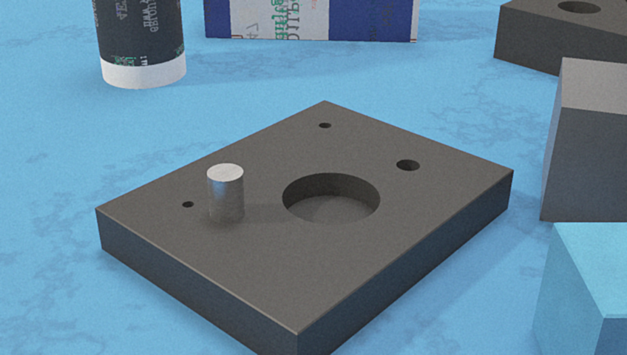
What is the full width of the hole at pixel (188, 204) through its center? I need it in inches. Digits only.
0.2

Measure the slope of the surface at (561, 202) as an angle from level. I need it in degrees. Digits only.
90

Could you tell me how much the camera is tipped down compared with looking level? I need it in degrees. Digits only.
30

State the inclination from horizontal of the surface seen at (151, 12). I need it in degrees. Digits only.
90

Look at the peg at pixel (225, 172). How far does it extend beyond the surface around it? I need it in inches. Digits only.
0.8

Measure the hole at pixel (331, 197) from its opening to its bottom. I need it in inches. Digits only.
0.5

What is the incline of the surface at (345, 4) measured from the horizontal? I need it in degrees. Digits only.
90

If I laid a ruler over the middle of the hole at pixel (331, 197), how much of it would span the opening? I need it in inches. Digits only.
1.6

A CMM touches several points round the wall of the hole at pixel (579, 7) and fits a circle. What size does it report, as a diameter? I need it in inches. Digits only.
1.1

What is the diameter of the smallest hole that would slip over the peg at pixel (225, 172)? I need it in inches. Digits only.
0.6

